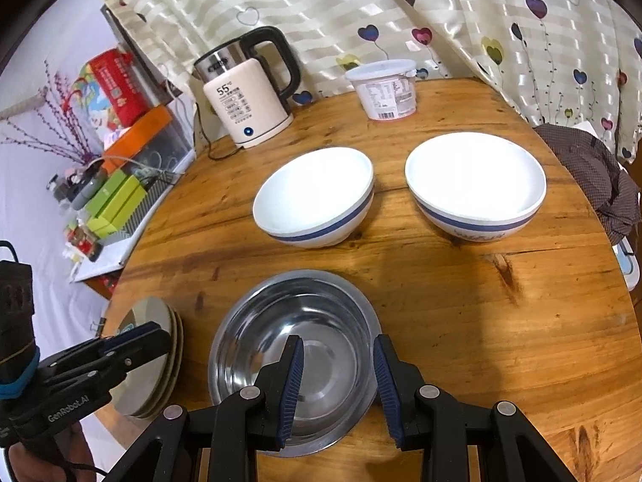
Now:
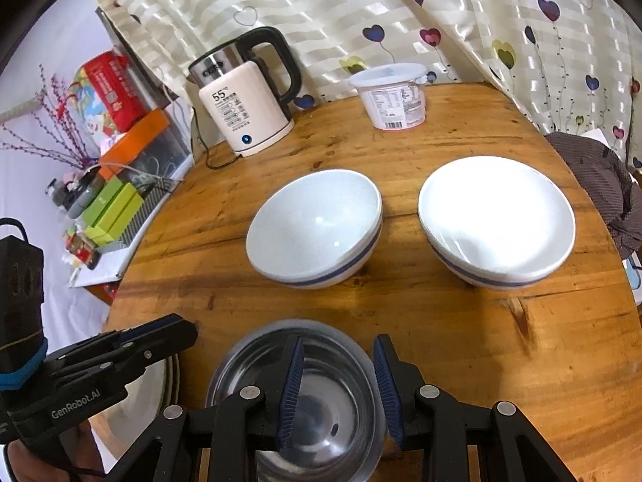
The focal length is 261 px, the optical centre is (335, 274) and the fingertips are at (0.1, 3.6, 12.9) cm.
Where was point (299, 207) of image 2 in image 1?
[300, 178]
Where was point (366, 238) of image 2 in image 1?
[359, 198]
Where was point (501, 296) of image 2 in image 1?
[485, 252]
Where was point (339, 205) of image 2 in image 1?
[336, 174]
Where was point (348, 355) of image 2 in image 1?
[346, 296]
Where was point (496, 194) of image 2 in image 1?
[477, 163]
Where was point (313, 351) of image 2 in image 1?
[313, 300]
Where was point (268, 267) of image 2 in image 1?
[272, 225]
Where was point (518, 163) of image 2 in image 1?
[496, 137]
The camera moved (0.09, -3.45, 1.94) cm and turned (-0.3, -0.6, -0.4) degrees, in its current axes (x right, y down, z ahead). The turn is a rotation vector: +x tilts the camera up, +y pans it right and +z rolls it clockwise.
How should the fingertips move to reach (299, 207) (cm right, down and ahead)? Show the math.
Match in image 1: (300, 178)
Lens distortion: too large to triangulate
Depth by eye ≈ 21.7 cm
Right of the camera ≈ -3.1 cm
Down from the camera ≈ -5.8 cm
Offset = (right, down, depth) - fingertips = (-3.1, -5.8, 21.7) - (0.1, 3.6, 12.9) = (-3.2, -9.4, 8.8) cm
Would closing now pinch that exact spot? no
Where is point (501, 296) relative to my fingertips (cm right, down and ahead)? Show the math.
Match in image 1: (485, 252)
Lens distortion: too large to triangulate
Depth by eye ≈ 16.8 cm
Right of the camera ≈ 12.5 cm
Down from the camera ≈ 1.7 cm
Offset = (right, down, depth) - fingertips = (12.5, 1.7, 16.8) - (0.1, 3.6, 12.9) = (12.4, -1.9, 3.9) cm
Would closing now pinch that exact spot? no
